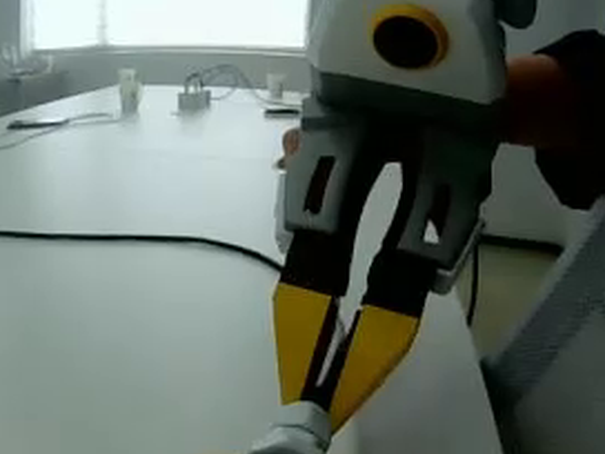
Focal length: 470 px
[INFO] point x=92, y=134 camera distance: 98.2 cm.
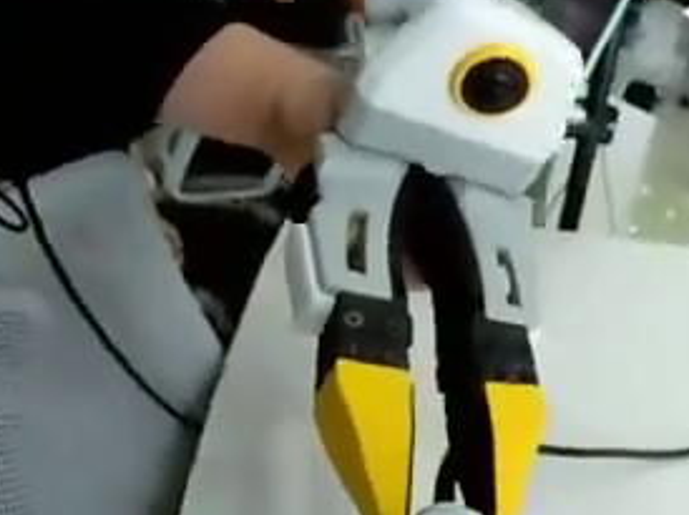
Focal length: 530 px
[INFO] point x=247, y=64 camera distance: 29.5 cm.
